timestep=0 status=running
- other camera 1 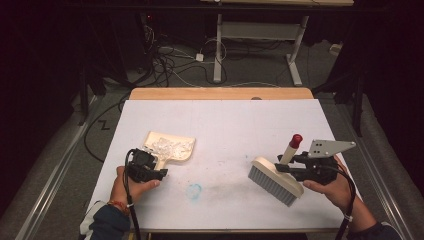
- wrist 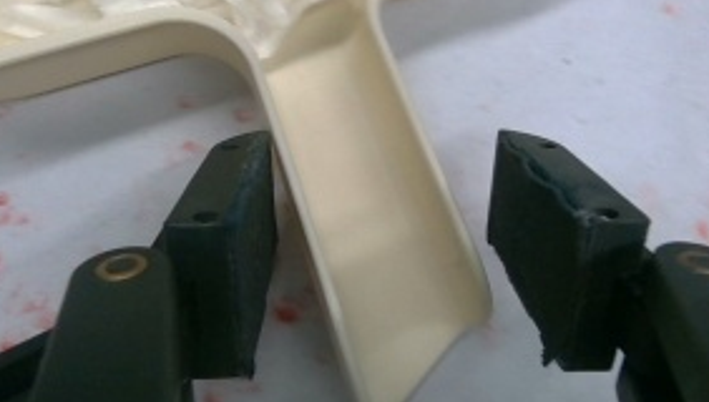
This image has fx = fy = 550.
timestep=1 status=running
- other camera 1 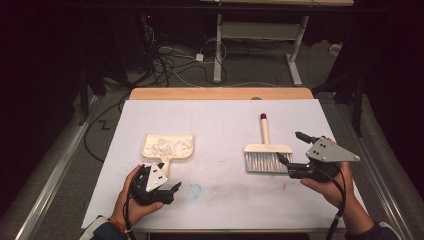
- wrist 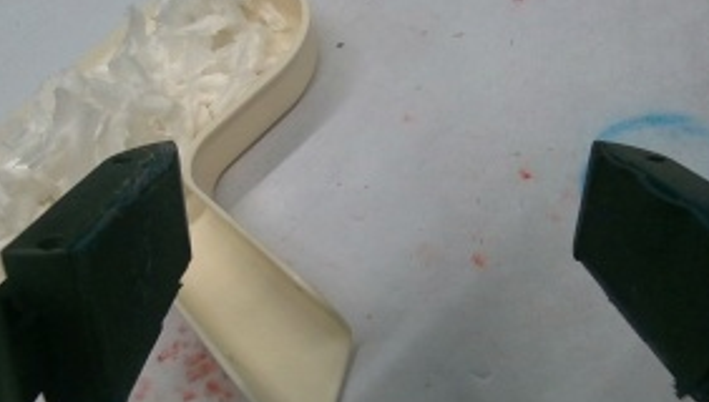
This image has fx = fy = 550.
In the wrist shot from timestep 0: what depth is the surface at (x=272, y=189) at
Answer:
The camera is 9.9 cm from the surface at (x=272, y=189).
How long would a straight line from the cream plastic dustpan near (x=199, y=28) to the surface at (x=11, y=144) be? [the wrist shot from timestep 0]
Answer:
Estimated: 4.7 cm.
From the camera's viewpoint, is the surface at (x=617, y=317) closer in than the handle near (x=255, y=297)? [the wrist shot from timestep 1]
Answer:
Yes.
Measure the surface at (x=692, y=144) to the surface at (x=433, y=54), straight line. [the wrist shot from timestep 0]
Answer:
approx 6.2 cm
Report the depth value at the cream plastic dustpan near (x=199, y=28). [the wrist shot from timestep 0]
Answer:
Looks like 10.0 cm.
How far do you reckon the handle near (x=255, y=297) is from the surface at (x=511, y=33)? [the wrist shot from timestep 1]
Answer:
They're about 11.8 cm apart.
